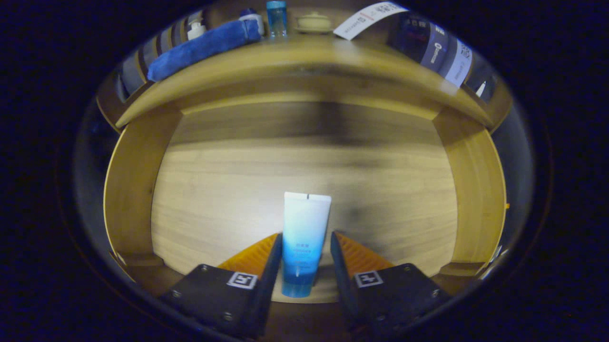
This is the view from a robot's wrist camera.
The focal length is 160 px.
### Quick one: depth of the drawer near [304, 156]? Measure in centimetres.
18.8 cm

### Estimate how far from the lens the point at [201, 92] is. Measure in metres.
0.179 m

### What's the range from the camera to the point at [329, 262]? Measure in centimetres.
14.4 cm

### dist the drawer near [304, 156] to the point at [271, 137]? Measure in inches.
2.2 in

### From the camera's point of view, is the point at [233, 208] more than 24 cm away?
no

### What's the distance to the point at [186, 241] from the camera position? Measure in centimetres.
14.3 cm

